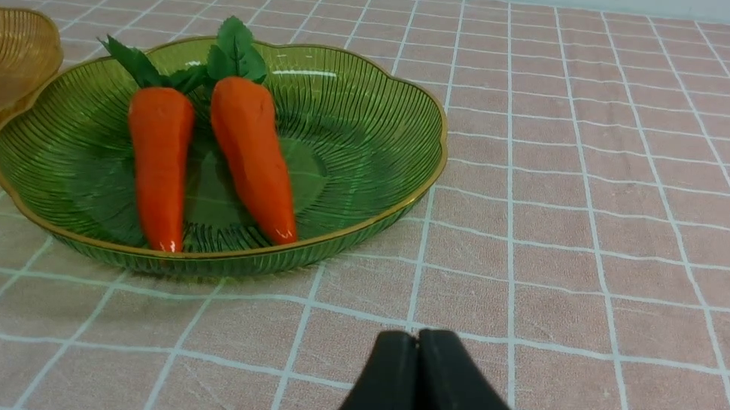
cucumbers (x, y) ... no cucumbers in this image
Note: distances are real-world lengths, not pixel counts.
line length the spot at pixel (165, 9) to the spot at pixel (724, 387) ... 56.1 centimeters
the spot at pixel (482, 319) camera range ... 33.1 centimeters
